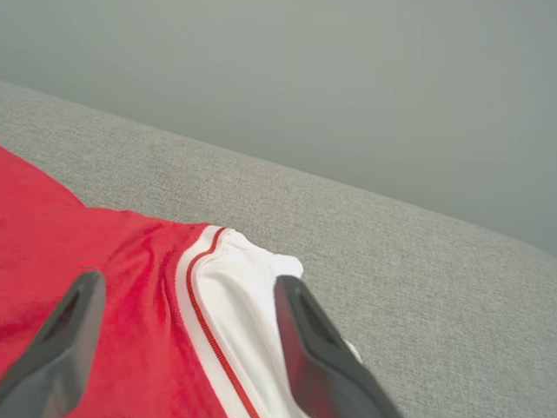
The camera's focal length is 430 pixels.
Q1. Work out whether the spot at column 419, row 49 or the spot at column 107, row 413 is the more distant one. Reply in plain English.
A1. The spot at column 419, row 49 is the more distant one.

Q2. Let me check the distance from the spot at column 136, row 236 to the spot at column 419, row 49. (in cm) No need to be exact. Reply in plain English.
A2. They're about 37cm apart.

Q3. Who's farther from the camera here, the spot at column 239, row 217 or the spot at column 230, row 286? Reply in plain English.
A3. Probably the spot at column 239, row 217.

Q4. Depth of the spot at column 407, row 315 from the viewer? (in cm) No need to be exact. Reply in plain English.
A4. The spot at column 407, row 315 sits about 28cm away.

